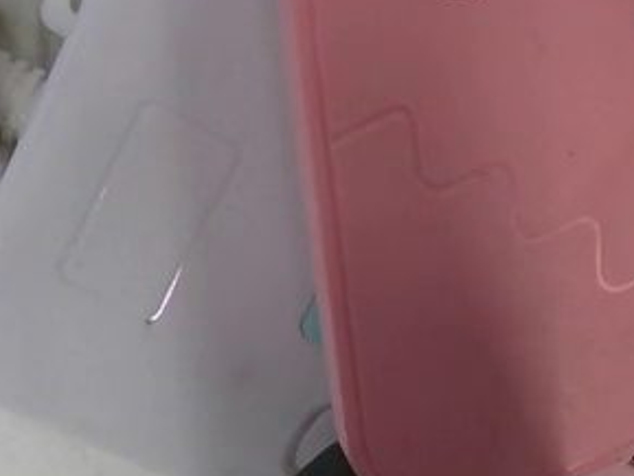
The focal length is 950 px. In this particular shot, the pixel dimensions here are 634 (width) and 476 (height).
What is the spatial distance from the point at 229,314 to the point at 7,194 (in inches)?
1.29

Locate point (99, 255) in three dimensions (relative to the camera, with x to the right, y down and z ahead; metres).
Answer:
(-0.029, 0.003, 0.137)

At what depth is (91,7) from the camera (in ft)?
0.422

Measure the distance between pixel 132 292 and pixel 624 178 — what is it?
0.071m

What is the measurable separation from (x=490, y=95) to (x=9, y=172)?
6.9cm

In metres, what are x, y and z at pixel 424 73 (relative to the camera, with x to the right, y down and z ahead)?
(0.011, -0.016, 0.098)

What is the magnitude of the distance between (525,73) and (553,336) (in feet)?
0.097

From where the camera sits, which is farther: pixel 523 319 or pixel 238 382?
pixel 238 382

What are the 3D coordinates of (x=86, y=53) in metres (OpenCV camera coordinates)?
(-0.028, -0.023, 0.129)

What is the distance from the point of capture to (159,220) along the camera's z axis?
13.5cm

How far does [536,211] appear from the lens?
4.00 inches

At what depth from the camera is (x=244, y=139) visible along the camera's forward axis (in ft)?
0.430

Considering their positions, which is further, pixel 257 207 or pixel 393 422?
pixel 257 207

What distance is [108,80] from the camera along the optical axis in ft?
0.426

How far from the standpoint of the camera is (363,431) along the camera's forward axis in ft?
0.358

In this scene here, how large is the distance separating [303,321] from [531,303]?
0.043 m

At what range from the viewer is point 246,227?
135 mm

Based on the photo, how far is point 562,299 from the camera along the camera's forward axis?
0.104 meters

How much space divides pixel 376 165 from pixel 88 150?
0.048m

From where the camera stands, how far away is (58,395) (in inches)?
5.67

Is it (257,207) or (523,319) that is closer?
(523,319)
